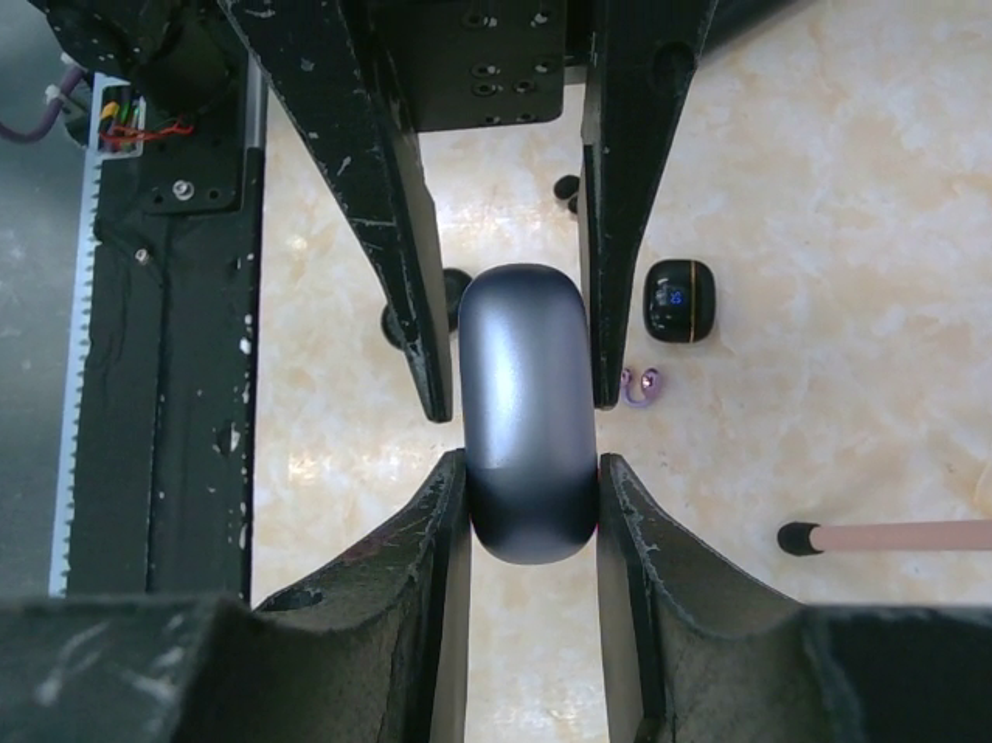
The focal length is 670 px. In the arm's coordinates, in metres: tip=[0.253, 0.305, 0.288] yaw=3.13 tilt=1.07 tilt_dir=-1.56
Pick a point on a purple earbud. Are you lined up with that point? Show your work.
Purple earbud: pixel (652, 383)
Spot straight below the gripper: (541, 469)
Gap right in the picture ≈ 0.054 m
Gap up in the picture ≈ 0.069 m
Picture right, in the arm's axes = (cos(yaw), sin(yaw)) = (cos(3.13), sin(3.13)) = (-1.000, 0.012)
Picture up, in the arm's axes = (-sin(yaw), cos(yaw)) = (-0.012, -1.000)
Move = gap right × picture right + gap up × picture up = 0.054 × (-1.000, 0.012) + 0.069 × (-0.012, -1.000) = (-0.055, -0.068) m
New position = tip + move = (0.253, 0.305) + (-0.055, -0.068) = (0.198, 0.237) m
Distance to move = √((-0.055)² + (-0.068)²) = 0.087 m
Lined up (within 0.02 m)? 0.087 ≥ 0.02, so no
